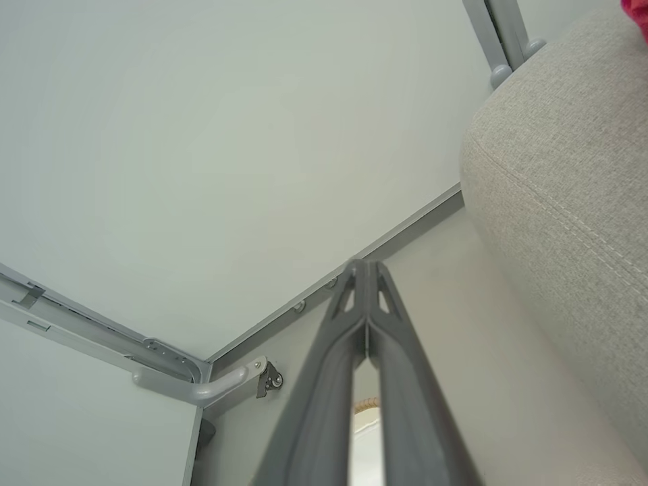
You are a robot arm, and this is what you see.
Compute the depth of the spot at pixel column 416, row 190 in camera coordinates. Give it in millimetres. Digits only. 670
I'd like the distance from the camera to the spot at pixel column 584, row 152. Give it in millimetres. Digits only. 203
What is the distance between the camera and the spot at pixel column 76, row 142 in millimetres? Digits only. 557
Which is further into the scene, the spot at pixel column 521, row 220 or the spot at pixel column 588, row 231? spot at pixel column 521, row 220
